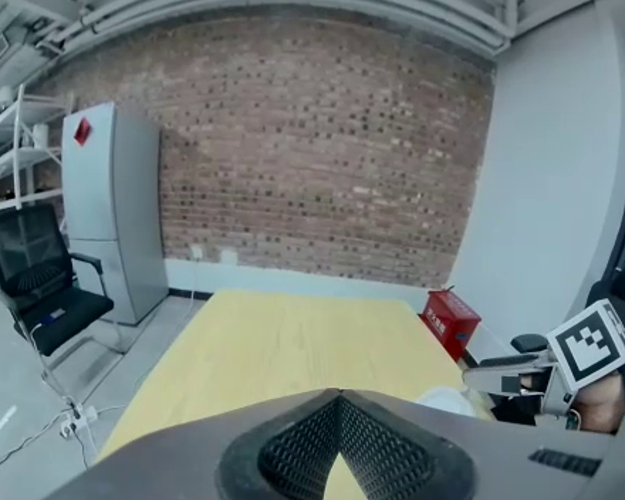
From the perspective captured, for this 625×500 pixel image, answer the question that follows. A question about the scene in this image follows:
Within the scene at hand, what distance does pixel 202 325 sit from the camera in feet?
1.427

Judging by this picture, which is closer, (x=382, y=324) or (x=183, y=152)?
(x=382, y=324)

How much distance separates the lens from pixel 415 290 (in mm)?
1812

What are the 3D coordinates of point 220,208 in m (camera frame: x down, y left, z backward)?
(-0.339, 0.717, -1.662)

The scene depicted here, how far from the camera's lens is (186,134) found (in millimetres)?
1509

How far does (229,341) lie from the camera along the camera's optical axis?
0.396m

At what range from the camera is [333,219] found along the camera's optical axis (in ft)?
5.471

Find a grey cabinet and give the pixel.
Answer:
[114, 216]

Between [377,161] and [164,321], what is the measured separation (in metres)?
2.047

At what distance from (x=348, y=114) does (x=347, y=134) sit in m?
0.148

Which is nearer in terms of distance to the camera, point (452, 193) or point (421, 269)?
point (452, 193)

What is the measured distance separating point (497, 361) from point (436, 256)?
171.8 centimetres

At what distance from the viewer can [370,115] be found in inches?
57.05

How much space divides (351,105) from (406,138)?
47.1 centimetres

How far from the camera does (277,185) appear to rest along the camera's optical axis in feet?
5.280

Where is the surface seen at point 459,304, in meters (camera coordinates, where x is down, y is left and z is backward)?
(0.311, -0.892, -1.096)

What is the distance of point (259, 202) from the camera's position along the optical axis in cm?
164.7

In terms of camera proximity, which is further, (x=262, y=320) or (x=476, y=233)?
(x=476, y=233)
